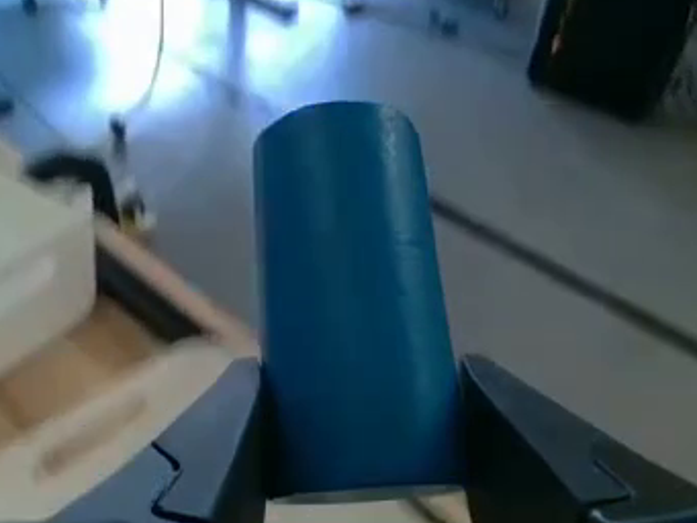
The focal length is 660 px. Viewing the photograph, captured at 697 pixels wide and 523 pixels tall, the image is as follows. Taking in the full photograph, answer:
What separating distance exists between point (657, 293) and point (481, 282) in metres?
0.476

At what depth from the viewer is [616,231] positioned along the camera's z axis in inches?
80.06

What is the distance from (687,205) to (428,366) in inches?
92.19

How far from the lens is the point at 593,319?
1737 millimetres

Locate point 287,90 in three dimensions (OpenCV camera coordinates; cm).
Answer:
(-24.0, -65.1, 253.7)

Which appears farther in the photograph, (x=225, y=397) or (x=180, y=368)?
(x=180, y=368)

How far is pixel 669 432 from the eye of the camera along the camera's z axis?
58.75 inches

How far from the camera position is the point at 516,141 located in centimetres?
237.8

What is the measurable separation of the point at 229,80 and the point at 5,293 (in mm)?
2338

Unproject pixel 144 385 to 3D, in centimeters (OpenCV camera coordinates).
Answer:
(-9.4, 5.7, 29.7)

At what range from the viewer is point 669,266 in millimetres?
1931

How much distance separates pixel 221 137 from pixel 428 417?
88.25 inches

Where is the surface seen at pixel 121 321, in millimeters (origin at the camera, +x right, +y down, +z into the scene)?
(-147, 39, 418)

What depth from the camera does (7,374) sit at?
37.7 cm

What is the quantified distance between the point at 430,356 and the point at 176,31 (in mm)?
3030

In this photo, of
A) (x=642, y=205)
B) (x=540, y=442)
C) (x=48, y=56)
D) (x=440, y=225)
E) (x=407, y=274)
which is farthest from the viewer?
(x=48, y=56)

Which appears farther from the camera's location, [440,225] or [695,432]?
[440,225]

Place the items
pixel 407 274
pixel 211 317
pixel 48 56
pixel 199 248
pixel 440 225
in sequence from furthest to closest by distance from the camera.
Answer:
pixel 48 56, pixel 440 225, pixel 199 248, pixel 211 317, pixel 407 274

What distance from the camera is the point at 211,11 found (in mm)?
3054

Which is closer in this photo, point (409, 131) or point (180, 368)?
point (409, 131)

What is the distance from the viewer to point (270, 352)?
100 millimetres

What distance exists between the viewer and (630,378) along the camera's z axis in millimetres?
1593

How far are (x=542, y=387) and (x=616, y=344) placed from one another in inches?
10.26
